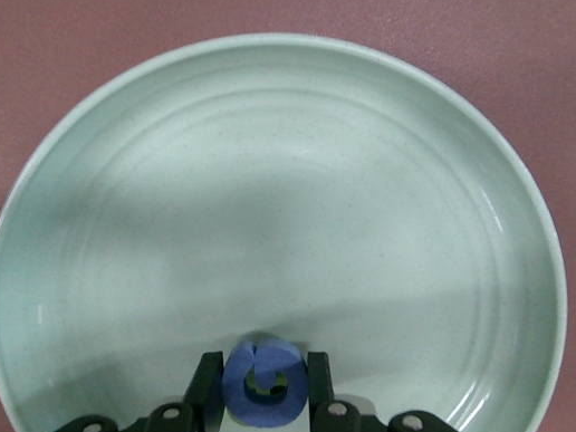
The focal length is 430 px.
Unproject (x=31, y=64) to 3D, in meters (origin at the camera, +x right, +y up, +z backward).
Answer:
(-0.092, 0.054, -0.155)

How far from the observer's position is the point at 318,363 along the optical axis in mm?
144

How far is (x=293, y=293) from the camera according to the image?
0.544ft

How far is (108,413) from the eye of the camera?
0.173 metres

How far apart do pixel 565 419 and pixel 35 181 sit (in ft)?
0.729

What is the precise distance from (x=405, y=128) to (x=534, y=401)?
105 millimetres

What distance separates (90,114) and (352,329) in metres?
0.120

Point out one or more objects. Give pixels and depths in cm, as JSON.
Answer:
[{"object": "mint plate", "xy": [269, 150], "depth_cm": 15.5}, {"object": "blue letter", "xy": [265, 382], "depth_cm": 14.8}]

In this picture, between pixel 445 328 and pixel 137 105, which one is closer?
pixel 137 105

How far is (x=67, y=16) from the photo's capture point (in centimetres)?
15.2

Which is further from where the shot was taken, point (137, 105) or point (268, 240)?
point (268, 240)

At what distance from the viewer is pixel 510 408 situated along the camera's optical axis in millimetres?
154

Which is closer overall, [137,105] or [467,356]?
[137,105]

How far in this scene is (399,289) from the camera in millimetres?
164

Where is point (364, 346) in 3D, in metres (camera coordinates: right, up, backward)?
(0.030, -0.051, -0.169)

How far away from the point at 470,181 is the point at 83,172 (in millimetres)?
133

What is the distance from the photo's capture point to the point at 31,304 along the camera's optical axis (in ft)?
0.508

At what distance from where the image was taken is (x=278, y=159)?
0.156m
